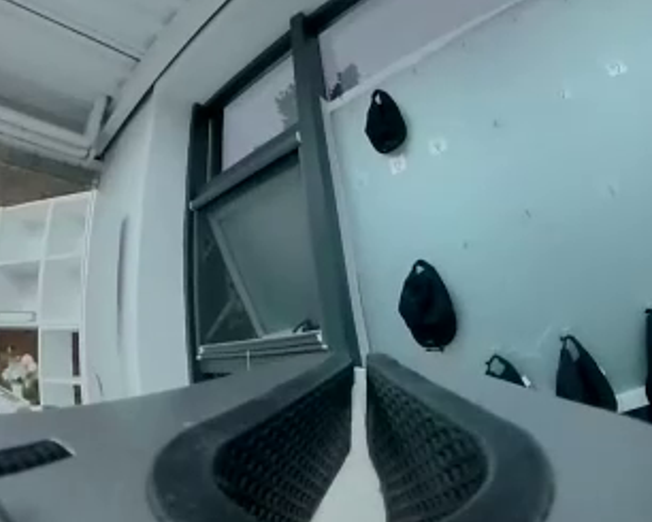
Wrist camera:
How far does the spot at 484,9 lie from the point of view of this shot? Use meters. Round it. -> 0.82
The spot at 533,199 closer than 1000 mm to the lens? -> yes
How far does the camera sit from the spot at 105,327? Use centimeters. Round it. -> 148
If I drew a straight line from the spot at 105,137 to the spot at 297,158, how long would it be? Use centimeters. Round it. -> 193
